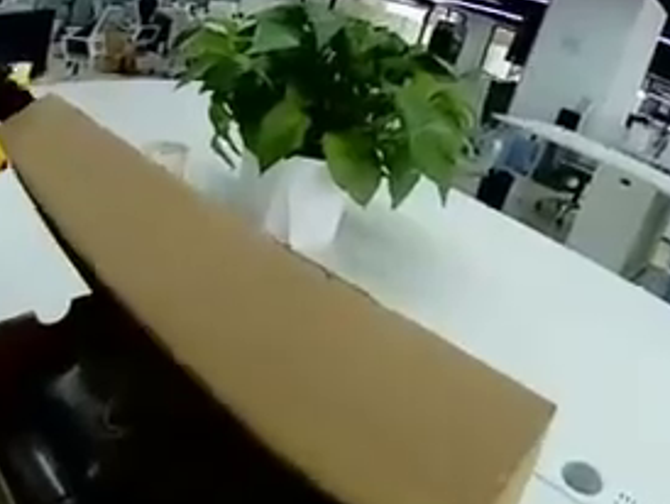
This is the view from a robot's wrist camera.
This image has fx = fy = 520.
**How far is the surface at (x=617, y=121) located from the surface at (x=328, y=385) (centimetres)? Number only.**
552

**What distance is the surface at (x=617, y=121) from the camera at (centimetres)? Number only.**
461

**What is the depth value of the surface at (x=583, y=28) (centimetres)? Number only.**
441

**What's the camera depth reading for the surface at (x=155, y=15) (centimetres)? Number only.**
491

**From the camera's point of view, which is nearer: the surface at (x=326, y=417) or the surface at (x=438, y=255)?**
surface at (x=326, y=417)

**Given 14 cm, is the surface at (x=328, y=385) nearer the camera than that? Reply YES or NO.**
YES

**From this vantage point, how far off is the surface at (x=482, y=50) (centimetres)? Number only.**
546

